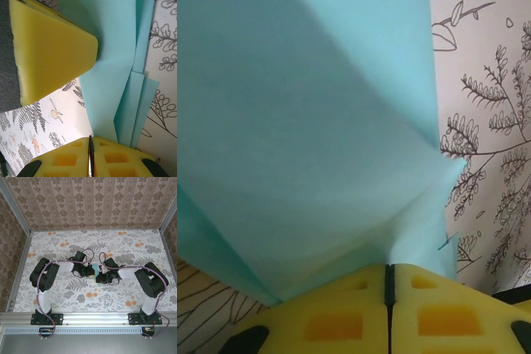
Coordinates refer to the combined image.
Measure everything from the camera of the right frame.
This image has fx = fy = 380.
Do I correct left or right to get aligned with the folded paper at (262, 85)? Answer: My answer: left.
